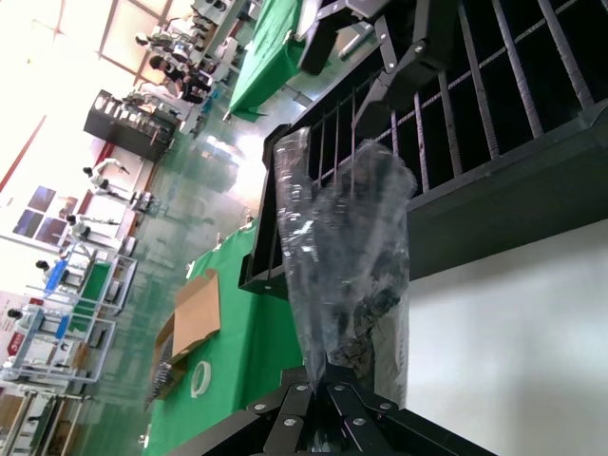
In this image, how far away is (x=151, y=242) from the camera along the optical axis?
6.236 metres

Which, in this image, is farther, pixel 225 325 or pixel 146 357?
pixel 146 357

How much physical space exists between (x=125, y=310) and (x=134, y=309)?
601 mm

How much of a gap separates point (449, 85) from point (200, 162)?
5.276m

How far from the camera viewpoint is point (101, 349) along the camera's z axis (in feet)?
19.835

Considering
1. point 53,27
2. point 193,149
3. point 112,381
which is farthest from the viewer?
point 53,27

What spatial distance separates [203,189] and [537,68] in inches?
182.60

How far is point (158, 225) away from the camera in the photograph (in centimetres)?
627.8

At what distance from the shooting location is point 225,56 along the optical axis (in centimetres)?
572.1

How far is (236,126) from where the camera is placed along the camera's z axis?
15.100 ft

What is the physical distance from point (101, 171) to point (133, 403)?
5.091 m

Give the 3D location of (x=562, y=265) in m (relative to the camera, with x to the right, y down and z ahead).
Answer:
(0.272, 0.041, 0.383)

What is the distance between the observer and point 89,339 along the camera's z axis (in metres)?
6.046

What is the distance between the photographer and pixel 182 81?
558.9 centimetres

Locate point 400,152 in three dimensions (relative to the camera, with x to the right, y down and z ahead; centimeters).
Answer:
(12.5, -9.3, 47.1)

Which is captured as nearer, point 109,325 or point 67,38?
point 109,325

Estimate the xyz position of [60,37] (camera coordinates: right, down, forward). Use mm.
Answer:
(-4532, -3547, 6926)

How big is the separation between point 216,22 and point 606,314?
474.4 centimetres

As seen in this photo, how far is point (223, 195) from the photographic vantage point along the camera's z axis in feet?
13.162

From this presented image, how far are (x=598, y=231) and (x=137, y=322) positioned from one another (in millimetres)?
5535

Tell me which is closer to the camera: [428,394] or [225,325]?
[428,394]

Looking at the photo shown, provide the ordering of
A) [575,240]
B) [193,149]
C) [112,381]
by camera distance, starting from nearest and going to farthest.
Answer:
[575,240]
[112,381]
[193,149]

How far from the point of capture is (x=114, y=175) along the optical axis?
7.592m
